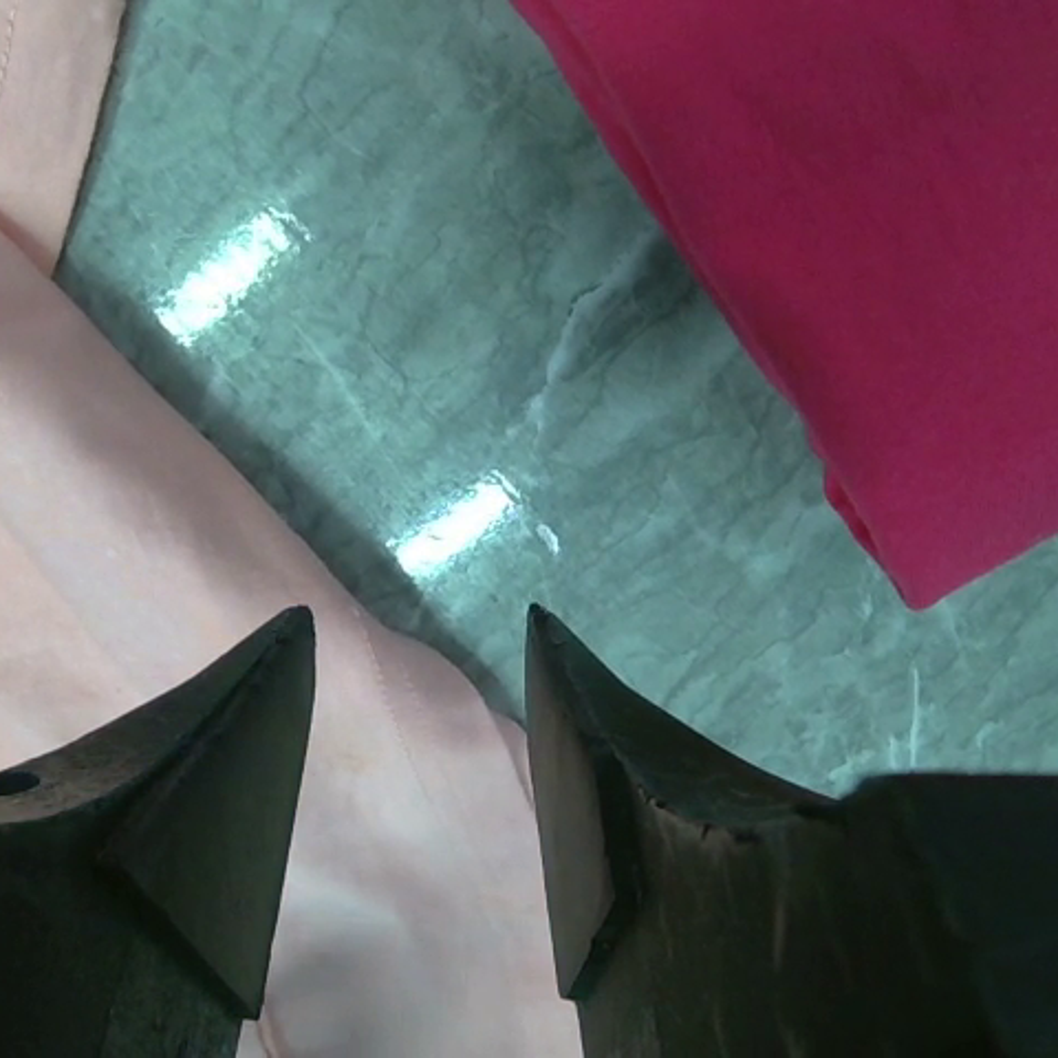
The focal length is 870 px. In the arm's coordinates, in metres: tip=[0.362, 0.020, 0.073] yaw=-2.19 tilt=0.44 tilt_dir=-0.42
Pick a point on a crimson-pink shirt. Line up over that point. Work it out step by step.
Crimson-pink shirt: at (871, 243)
Spot straight below the gripper: (452, 491)
Gap right in the image: about 0.071 m
Gap up in the image: about 0.063 m
Image right, in the arm's axes = (cos(yaw), sin(yaw)) = (cos(-2.19), sin(-2.19)) = (-0.580, -0.814)
Image up, in the arm's axes = (-sin(yaw), cos(yaw)) = (0.814, -0.580)
Move = gap right * image right + gap up * image up = 0.071 * (-0.580, -0.814) + 0.063 * (0.814, -0.580) = (0.010, -0.094) m
Goal = tip + move = (0.362, 0.020) + (0.010, -0.094) = (0.372, -0.074) m
Distance to move = sqrt(0.010^2 + (-0.094)^2) = 0.095 m
Lined up before the move (within 0.02 m)? 0.095 >= 0.02, so no
